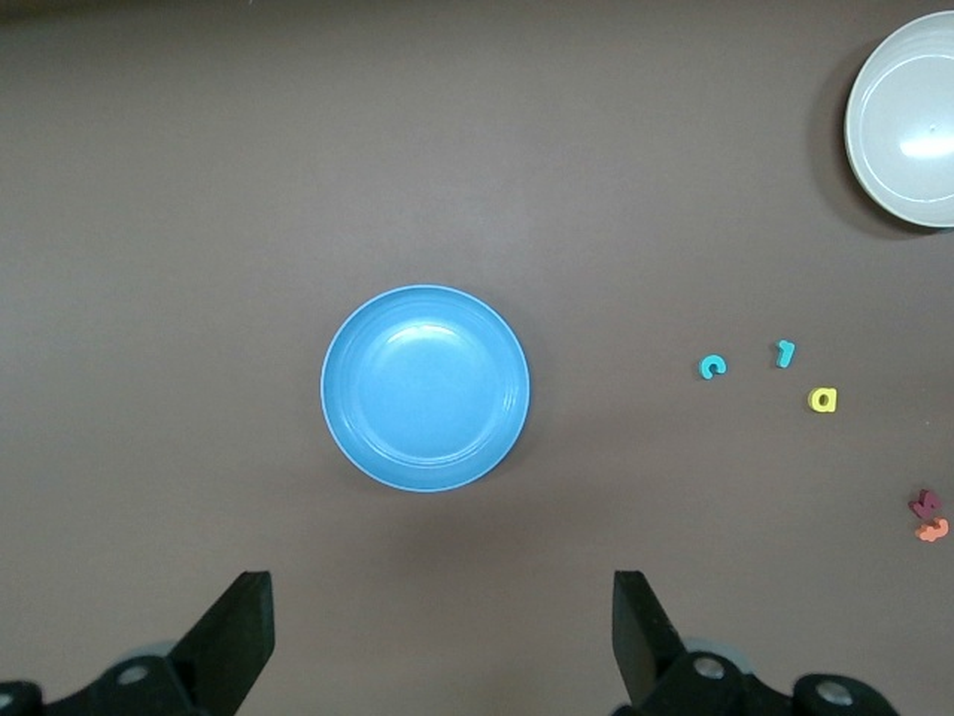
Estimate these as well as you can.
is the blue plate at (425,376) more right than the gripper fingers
no
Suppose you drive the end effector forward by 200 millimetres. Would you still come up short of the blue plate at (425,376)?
yes
